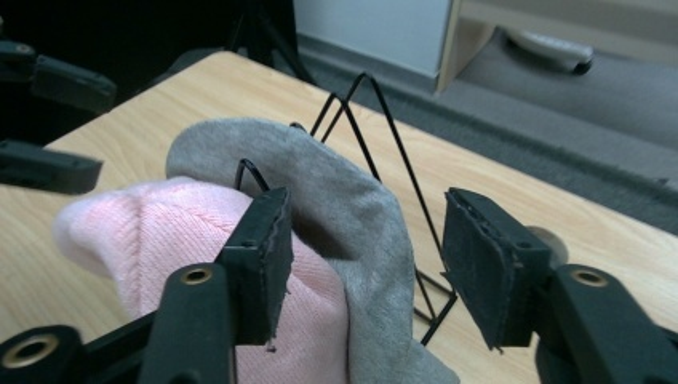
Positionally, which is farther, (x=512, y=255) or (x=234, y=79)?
(x=234, y=79)

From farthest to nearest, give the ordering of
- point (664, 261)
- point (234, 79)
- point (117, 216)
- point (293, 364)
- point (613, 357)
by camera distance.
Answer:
point (234, 79) → point (664, 261) → point (293, 364) → point (117, 216) → point (613, 357)

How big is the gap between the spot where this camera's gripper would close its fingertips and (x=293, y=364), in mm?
77

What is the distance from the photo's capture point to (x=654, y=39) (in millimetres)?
944

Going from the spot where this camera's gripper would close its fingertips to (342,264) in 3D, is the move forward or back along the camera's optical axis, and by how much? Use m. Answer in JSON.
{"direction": "forward", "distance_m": 0.047}

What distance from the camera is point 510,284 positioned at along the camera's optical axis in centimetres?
7.1

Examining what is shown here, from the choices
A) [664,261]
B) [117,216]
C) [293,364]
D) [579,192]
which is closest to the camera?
[117,216]

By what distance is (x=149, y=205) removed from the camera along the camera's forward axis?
124 millimetres

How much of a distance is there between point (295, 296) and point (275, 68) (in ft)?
5.394

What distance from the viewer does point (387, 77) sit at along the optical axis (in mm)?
1538

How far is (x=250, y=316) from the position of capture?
7.3 cm

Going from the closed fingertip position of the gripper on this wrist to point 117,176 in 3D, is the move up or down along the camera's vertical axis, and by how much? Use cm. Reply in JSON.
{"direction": "up", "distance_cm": 2.4}

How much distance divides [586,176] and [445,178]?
1012 mm

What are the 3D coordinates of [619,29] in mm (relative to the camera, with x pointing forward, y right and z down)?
(975, 794, -458)

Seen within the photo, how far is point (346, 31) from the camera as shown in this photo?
1.532 metres

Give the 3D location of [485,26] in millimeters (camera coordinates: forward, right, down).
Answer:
(1545, 657, -739)

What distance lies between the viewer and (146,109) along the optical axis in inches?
19.19

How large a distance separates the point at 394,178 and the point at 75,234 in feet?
1.010

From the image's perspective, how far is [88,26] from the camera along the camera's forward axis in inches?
46.24

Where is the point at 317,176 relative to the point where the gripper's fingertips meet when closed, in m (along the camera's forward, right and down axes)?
(0.037, -0.018, -0.013)

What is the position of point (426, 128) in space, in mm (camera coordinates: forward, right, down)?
(1311, 331, -237)

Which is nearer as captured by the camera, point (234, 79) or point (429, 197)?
point (429, 197)

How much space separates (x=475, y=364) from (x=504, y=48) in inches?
68.97

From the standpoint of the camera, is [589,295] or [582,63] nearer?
[589,295]

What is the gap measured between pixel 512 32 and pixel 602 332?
183.5 cm

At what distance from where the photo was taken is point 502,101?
4.570 ft

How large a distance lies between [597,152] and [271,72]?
46.90 inches
